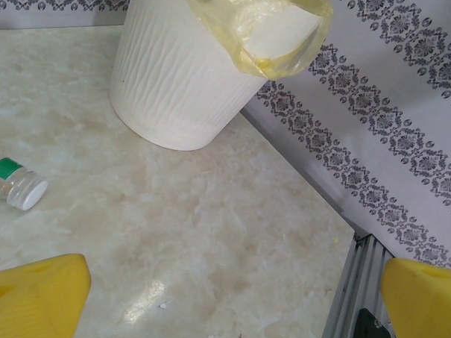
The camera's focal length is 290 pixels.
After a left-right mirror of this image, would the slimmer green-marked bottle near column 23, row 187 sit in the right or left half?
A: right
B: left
A
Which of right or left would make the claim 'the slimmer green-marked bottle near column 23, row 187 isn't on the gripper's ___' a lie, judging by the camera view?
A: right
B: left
B
